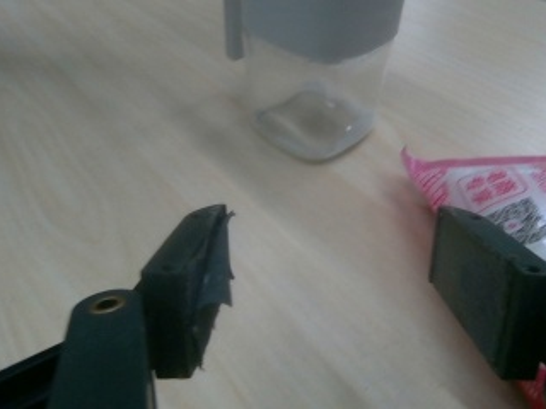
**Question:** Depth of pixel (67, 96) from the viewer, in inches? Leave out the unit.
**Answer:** 10.7

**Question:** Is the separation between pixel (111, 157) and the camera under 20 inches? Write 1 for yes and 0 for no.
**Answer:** 1

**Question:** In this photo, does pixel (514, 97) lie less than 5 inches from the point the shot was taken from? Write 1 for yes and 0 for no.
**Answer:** 0

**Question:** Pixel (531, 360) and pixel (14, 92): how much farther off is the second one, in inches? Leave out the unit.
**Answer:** 8.1

